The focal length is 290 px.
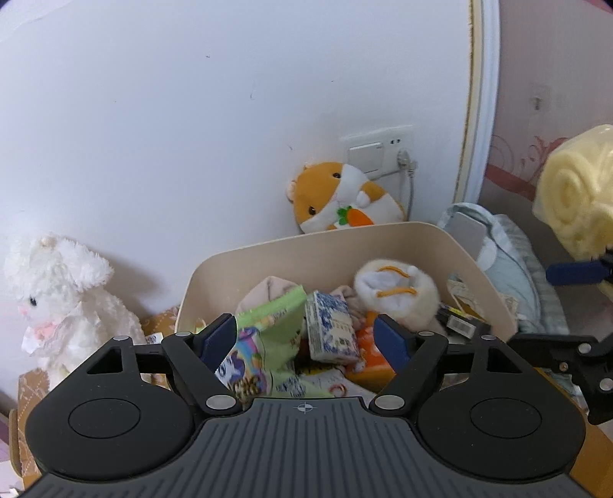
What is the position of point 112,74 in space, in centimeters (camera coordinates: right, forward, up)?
(-20.4, 20.6, 18.7)

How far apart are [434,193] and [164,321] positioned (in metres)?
0.637

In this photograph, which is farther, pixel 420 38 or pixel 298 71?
pixel 420 38

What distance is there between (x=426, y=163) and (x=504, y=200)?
248mm

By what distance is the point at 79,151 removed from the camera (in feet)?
0.750

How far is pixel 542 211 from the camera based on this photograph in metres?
0.374

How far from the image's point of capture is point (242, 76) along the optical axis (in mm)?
290

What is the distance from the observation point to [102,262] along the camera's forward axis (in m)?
0.235

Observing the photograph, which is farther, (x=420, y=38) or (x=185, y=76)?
(x=420, y=38)

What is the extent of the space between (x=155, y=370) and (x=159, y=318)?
0.354 meters

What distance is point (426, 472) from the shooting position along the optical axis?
1.47 inches

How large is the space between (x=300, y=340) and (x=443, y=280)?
0.638ft

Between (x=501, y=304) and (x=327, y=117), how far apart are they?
331 mm

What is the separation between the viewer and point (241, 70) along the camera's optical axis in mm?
284

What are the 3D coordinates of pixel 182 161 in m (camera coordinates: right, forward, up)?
(-0.148, 0.309, 0.108)

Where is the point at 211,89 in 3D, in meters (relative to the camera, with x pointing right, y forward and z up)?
(-0.109, 0.280, 0.186)

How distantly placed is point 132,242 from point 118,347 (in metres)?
0.293

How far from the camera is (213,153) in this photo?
12.85 inches

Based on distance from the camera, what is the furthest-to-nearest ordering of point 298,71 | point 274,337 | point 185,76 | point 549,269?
point 549,269 → point 298,71 → point 185,76 → point 274,337

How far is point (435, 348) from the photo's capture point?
8.4 centimetres

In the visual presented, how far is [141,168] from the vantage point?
285 mm

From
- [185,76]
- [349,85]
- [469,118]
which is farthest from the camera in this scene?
[469,118]

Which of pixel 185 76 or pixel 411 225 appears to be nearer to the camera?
pixel 185 76
